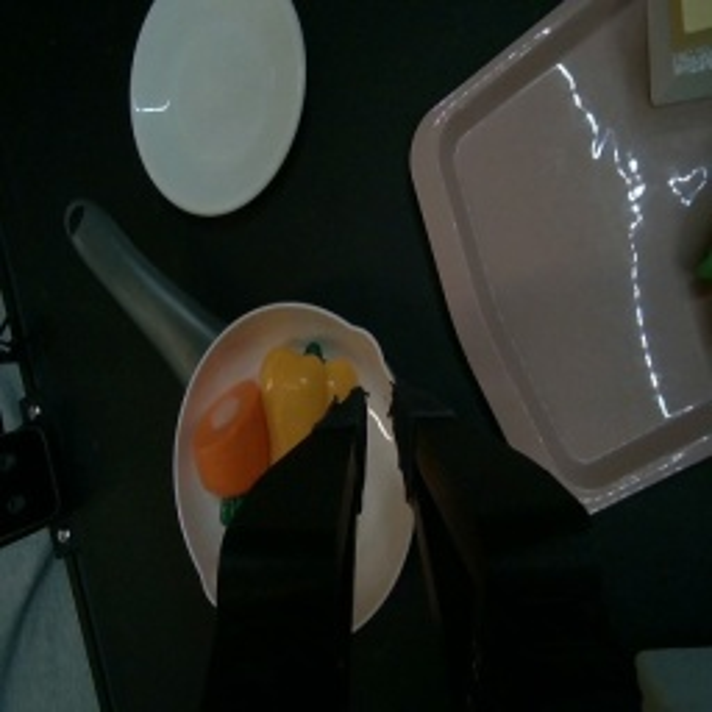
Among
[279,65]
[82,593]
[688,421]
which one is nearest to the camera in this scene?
[688,421]

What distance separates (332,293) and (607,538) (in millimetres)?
153

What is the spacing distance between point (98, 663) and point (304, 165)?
0.822 feet

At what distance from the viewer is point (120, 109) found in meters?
0.25

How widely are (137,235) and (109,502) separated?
0.392ft

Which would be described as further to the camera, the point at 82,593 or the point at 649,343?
the point at 82,593

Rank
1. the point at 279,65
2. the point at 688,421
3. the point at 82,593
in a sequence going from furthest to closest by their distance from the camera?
the point at 82,593 > the point at 279,65 > the point at 688,421

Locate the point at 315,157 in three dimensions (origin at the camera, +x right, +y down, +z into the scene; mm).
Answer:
(-22, -76, 224)

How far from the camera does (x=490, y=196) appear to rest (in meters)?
0.20

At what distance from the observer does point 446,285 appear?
201 mm

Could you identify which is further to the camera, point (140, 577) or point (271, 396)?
point (140, 577)

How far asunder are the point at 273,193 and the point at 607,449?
185 mm

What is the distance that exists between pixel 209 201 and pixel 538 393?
17.9 centimetres

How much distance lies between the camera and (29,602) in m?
0.27

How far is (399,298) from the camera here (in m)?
0.21

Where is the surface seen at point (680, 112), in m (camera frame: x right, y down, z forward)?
(0.136, -0.076, 0.183)

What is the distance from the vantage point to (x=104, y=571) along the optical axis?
0.847 ft

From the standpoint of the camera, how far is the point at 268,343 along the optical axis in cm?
21.5

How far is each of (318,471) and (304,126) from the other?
0.560ft

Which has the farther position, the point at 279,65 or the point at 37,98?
the point at 37,98

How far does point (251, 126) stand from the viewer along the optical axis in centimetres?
22.5

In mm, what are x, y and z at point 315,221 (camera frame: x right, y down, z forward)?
(-22, -51, 224)

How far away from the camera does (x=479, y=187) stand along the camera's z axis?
202 mm
